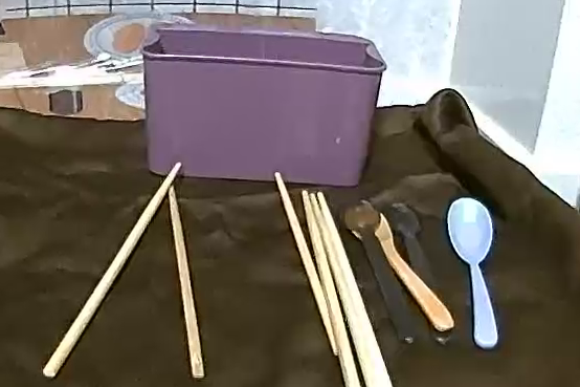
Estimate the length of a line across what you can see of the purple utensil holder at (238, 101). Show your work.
Actual size ≈ 17.8 cm
Edge pixels: (145, 97), (372, 112)
Apparent size = √((372 − 145)² + (112 − 97)²) = 227 px
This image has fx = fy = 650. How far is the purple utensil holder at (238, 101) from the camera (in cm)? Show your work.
Depth = focal length × actual size / apparent size = 650 × 17.8 / 227 = 51.0 cm
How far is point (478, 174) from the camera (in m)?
0.489
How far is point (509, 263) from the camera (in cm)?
43.1
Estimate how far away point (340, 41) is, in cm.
52.5
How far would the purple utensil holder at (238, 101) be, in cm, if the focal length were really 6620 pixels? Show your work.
Depth = focal length × actual size / apparent size = 6620 × 17.8 / 227 = 519.1 cm
